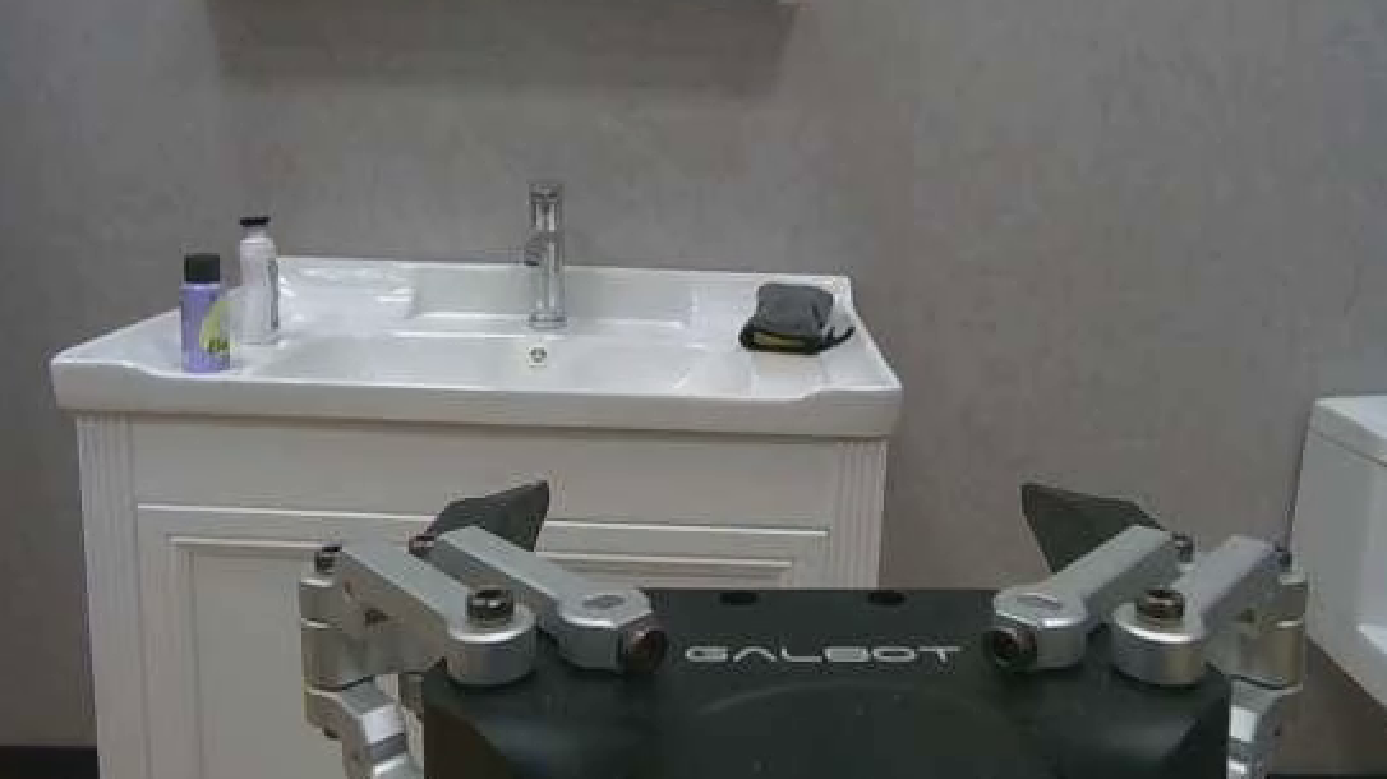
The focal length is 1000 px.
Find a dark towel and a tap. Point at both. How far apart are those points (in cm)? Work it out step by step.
Dark towel: at (793, 323), depth: about 121.9 cm
Tap: at (542, 251), depth: about 125.2 cm
Difference in the image plane: about 32.3 cm
Depth difference = 125.2 - 121.9 = 3.3 cm
Distance = sqrt(difference in the image plane^2 + depth difference^2) = sqrt(32.3^2 + 3.3^2) = 32.5 cm
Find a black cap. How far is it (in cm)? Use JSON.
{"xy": [203, 266], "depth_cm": 100.0}
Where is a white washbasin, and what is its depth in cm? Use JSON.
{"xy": [389, 340], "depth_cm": 124.5}
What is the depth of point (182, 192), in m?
1.35
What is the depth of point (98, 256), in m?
1.36
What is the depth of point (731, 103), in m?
1.34
